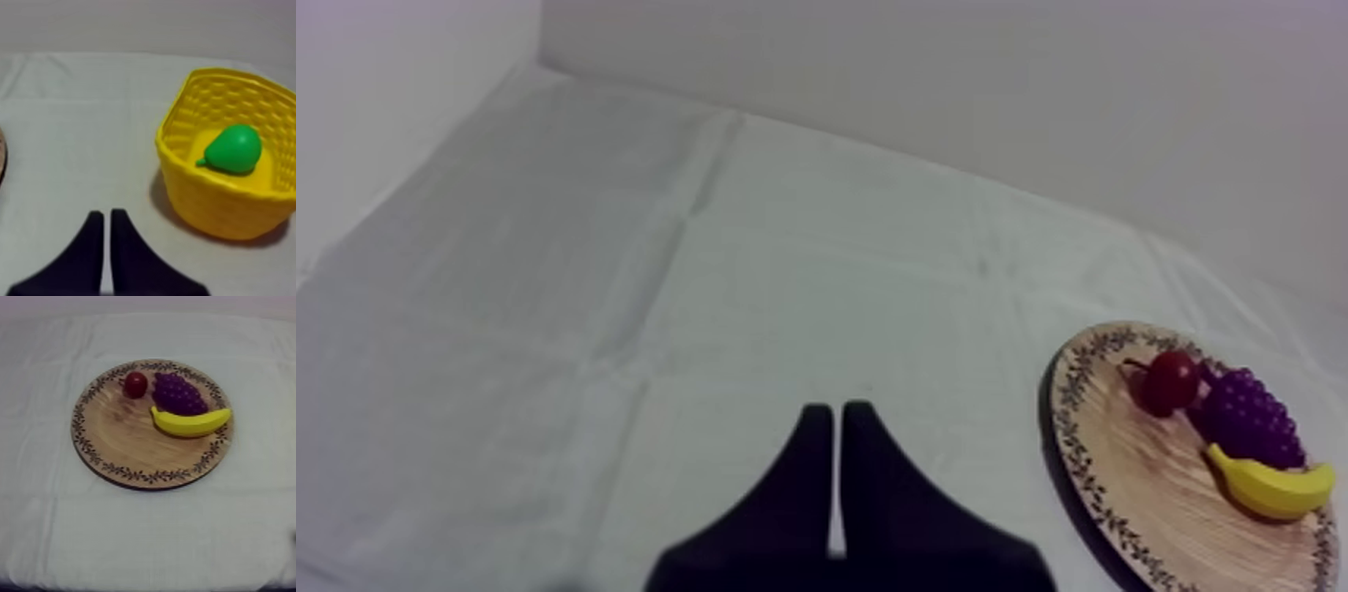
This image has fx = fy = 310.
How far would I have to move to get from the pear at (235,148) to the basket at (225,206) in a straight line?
Approximately 12.6 cm.
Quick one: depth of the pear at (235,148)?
39.2 cm from the camera.
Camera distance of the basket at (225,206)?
Estimated at 28.7 cm.
